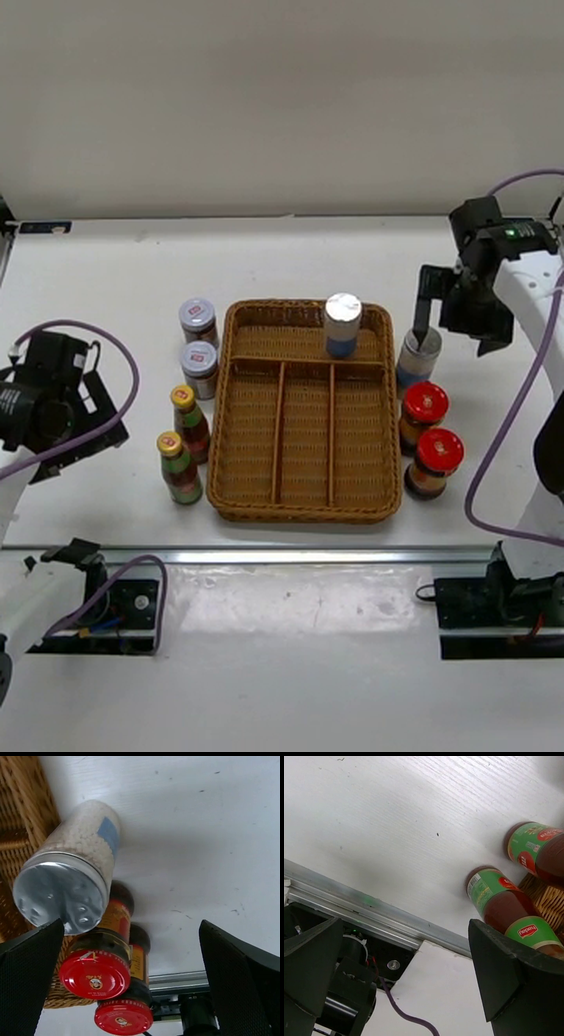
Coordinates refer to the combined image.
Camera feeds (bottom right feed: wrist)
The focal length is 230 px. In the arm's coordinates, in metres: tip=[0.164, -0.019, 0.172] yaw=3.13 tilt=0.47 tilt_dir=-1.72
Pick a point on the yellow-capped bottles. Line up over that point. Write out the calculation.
Yellow-capped bottles: at (504, 902)
Where the gripper would land: (400, 860)
Offset right in the picture ≈ 0.098 m
Offset up in the picture ≈ -0.018 m
Picture right, in the arm's axes = (cos(yaw), sin(yaw)) = (cos(3.13), sin(3.13)) = (-1.000, 0.012)
Picture up, in the arm's axes = (-sin(yaw), cos(yaw)) = (-0.012, -1.000)
Move = offset right × picture right + offset up × picture up = 0.098 × (-1.000, 0.012) + (-0.018) × (-0.012, -1.000) = (-0.098, 0.019) m
Target = tip + move = (0.164, -0.019) + (-0.098, 0.019) = (0.066, 0.000) m
Length of the move = √((-0.098)² + 0.019²) = 0.100 m
Lined up before moving (within 0.02 m)? 0.100 ≥ 0.02, so no
